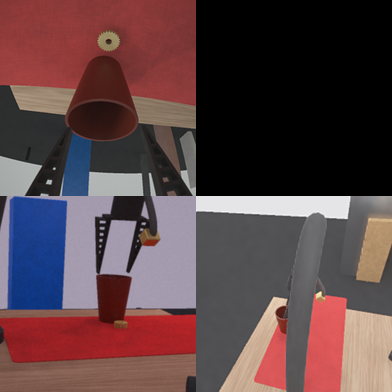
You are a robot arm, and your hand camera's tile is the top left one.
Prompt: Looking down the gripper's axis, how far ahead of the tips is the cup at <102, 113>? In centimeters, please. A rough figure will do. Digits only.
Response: 6

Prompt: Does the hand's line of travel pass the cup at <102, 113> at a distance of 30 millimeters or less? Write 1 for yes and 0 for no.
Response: 1

